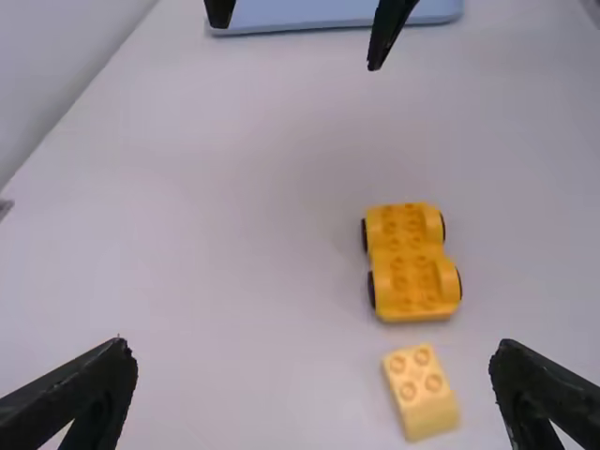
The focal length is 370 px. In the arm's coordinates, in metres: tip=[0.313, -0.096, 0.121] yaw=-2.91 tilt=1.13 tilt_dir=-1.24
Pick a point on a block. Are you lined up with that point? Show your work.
Block: at (420, 392)
Spot straight below the gripper: (363, 445)
Error right in the picture ≈ 0.037 m
Error up in the picture ≈ 0.023 m
Picture right, in the arm's axes = (cos(yaw), sin(yaw)) = (cos(-2.91), sin(-2.91)) = (-0.973, -0.230)
Picture up, in the arm's axes = (-sin(yaw), cos(yaw)) = (0.230, -0.973)
Move = error right * picture right + error up * picture up = 0.037 * (-0.973, -0.230) + 0.023 * (0.230, -0.973) = (-0.031, -0.031) m
New position = tip + move = (0.313, -0.096) + (-0.031, -0.031) = (0.282, -0.127) m
Distance to move = sqrt((-0.031)^2 + (-0.031)^2) = 0.044 m
Lined up (within 0.02 m)? 0.044 >= 0.02, so no
